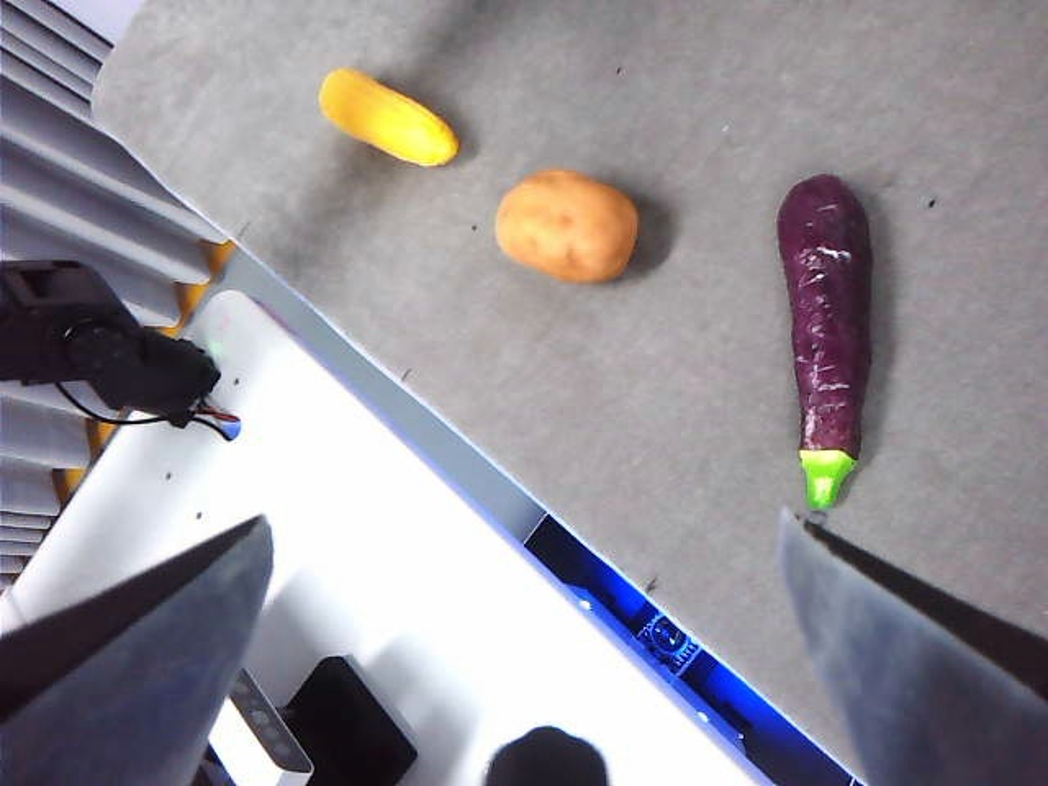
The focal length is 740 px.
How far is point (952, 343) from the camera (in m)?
0.368
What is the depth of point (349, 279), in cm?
55.2
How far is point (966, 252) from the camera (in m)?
0.374
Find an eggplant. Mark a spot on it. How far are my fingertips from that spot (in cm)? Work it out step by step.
Where the fingertips would meet: pixel (536, 532), depth ~ 13.4 cm
Eggplant: pixel (827, 320), depth ~ 36.1 cm
Forward = object depth - fingertip depth = 36.1 - 13.4 = 22.7 cm
Right of the fingertips ~ 14.2 cm
Down from the fingertips ~ -6.0 cm
Straight-line distance = sqrt(forward**2 + right**2 + down**2) = sqrt(22.7**2 + 14.2**2 + (-6.0)**2) = 27.4 cm
